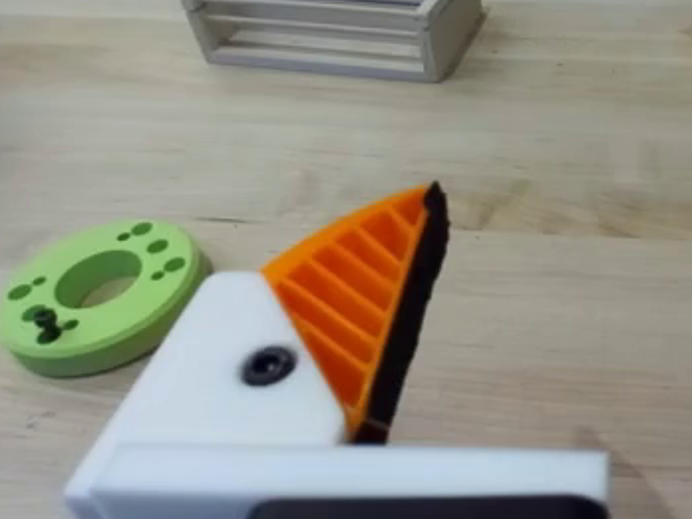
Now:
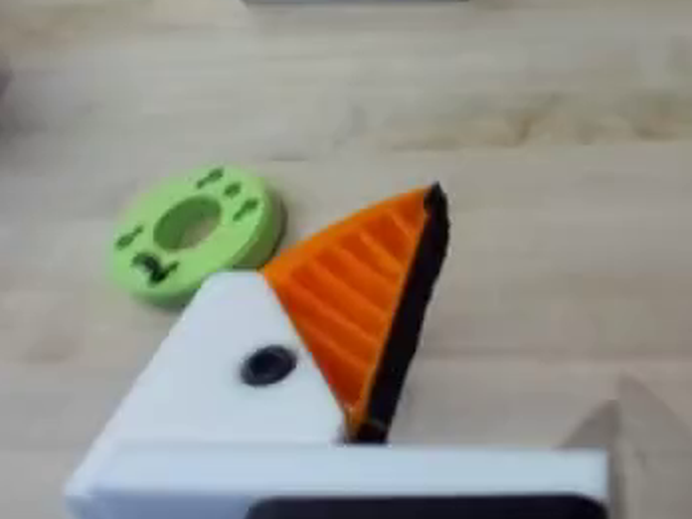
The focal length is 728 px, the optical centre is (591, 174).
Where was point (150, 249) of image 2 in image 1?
[47, 304]
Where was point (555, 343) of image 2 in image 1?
[499, 445]
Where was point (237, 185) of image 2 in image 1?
[164, 243]
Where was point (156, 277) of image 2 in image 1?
[47, 336]
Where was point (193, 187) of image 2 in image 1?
[113, 241]
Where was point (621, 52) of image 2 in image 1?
[592, 148]
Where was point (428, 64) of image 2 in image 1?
[392, 140]
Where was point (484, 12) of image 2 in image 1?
[457, 96]
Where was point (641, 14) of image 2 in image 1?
[615, 115]
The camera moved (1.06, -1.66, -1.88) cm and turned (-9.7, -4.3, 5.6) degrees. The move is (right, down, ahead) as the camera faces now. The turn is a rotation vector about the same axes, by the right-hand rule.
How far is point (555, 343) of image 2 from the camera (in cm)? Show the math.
Match in image 1: (499, 445)
Lens distortion: small
With the camera's turn undone = (499, 445) rotated by (9.7, 4.3, -5.6) degrees = (577, 315)
Shift in y = 315 - 343 = -28 px
Pixels from centre = 315 - 174 = 141 px
Depth = (focal length * move down - pixels from centre * move ahead) / shift = (728 * (-1.66) - 141 * (-1.88)) / (-28) = (-1208.48 - (-265.08)) / (-28) = -943.4 / (-28) = 33.7 cm
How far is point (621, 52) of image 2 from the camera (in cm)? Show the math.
Match in image 1: (592, 148)
Lens distortion: small
With the camera's turn undone = (592, 148) rotated by (9.7, 4.3, -5.6) degrees = (639, 20)
Shift in y = 20 - 52 = -32 px
Pixels from centre = 20 - 174 = -154 px
Depth = (focal length * move down - pixels from centre * move ahead) / shift = (728 * (-1.66) - (-154) * (-1.88)) / (-32) = (-1208.48 - 289.52) / (-32) = -1498 / (-32) = 46.8 cm
